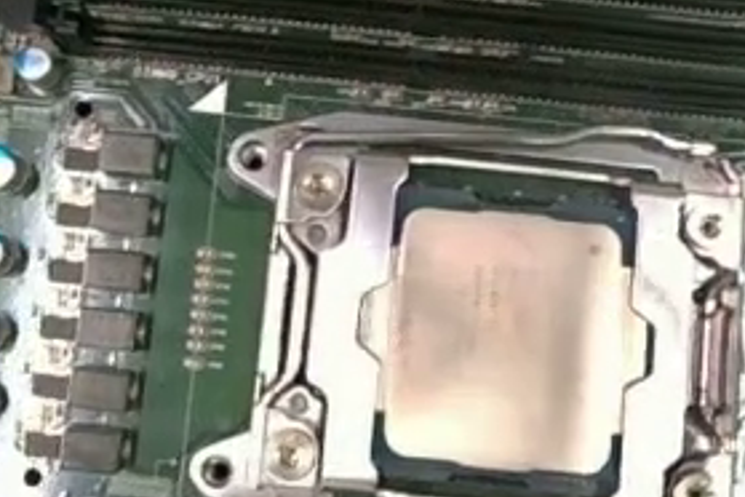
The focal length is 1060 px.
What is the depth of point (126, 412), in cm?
18.6
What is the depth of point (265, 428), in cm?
18.3
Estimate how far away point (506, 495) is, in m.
0.184
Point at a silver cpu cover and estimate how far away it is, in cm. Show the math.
Location: (479, 364)
Edges: (264, 326), (742, 350)
Apparent size = sqrt((742 - 264)^2 + (350 - 326)^2) = 479 px
Physical size: about 8.3 cm
Depth = focal length * physical size / apparent size = 1060 * 8.3 / 479 = 18.4 cm
